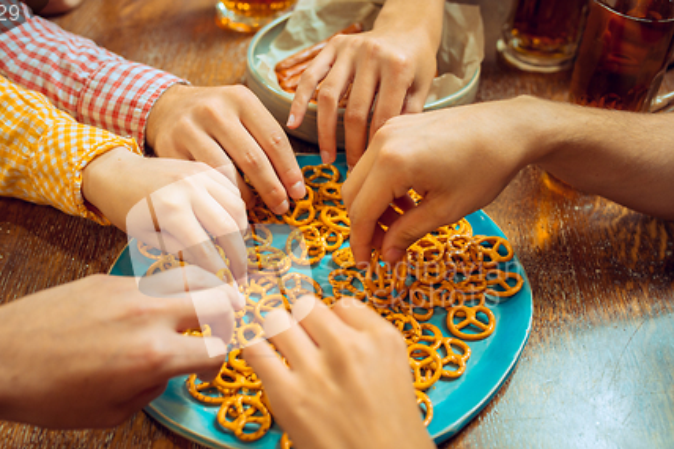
[request] What would you say the width of the blue plate is? In mm, please.
[reply] 247
[request] How about the pile of pretzel, does it exceed 500 millimetres across?
[reply] No.
[request] Measure the white ceramic bowl for me, longest side. In mm, please.
[reply] 207
[request] Pick the nearer of the pile of pretzel and the white ceramic bowl.
[reply] pile of pretzel
